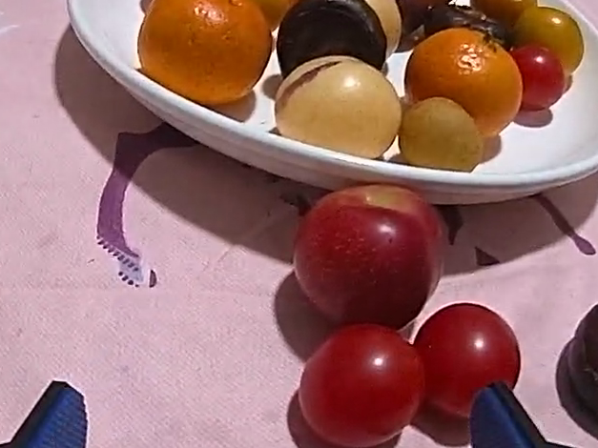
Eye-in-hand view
From the image, the width of the red tomato at [361, 383] is estimated at 3 centimetres.
Of the white plate and the red tomato at [361, 383], the one nearer the lens is the red tomato.
